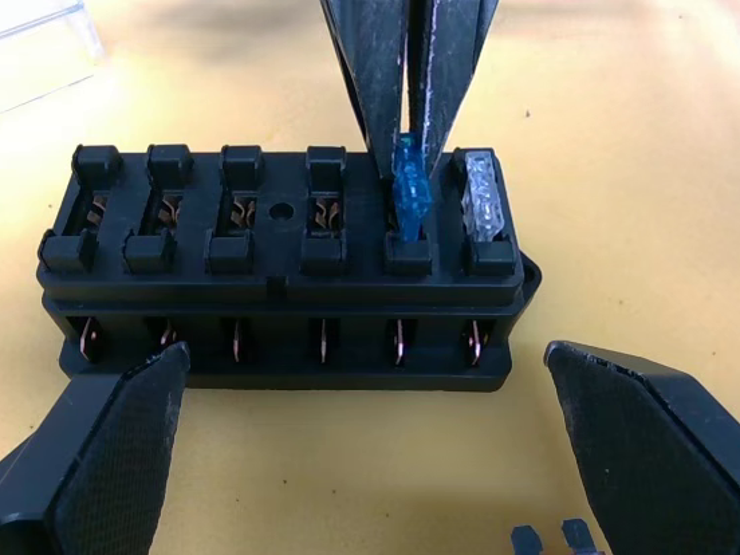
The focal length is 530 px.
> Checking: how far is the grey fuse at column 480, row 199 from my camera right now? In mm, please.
94mm.
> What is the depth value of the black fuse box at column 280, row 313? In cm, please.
9.8cm.
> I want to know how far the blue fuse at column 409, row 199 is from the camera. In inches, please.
3.6in.
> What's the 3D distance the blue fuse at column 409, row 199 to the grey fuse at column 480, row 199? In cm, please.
1.4cm.
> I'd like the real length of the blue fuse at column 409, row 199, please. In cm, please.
2.0cm.
